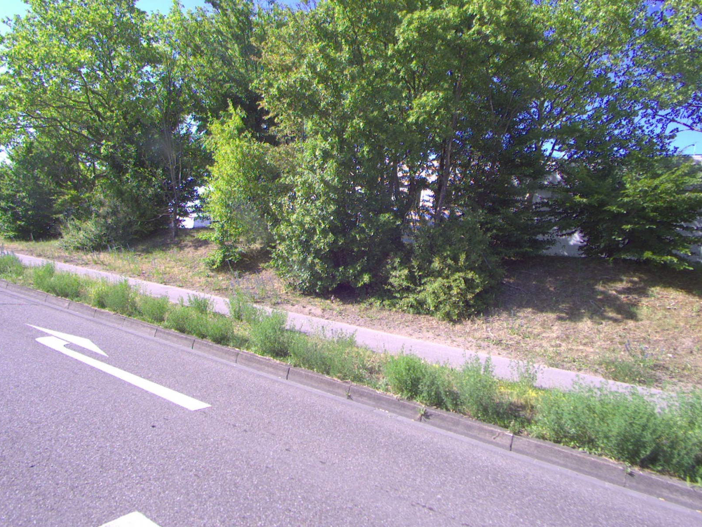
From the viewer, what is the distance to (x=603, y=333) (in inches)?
366

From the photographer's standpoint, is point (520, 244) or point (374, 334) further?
point (520, 244)

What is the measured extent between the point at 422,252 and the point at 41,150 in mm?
22277

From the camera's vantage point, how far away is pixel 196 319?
821 cm

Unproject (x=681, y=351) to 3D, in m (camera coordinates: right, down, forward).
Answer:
(6.42, 1.64, 8.41)

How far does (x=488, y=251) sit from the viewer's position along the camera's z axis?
11.6m

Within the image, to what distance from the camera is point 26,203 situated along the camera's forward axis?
2196cm

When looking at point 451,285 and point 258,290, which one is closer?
point 451,285

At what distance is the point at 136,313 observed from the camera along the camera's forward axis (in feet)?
27.5

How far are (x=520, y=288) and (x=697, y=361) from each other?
13.6 ft

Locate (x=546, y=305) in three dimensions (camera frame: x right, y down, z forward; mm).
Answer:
(4790, 982, 10641)

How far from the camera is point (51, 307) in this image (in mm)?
9215

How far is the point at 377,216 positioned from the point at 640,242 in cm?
683

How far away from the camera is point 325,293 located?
12.4m

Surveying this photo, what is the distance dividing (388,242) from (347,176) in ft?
6.92

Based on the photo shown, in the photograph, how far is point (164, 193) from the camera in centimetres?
2138

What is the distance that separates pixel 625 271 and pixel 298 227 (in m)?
8.94

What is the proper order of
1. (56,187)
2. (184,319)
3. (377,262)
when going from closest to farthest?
(184,319)
(377,262)
(56,187)

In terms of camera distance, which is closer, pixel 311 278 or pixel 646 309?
pixel 646 309

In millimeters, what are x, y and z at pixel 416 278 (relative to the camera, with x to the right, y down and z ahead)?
(1726, 382, 11470)

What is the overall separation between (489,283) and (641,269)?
175 inches

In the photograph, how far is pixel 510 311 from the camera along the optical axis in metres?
10.6

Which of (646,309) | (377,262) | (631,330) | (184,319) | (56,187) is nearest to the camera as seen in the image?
(184,319)
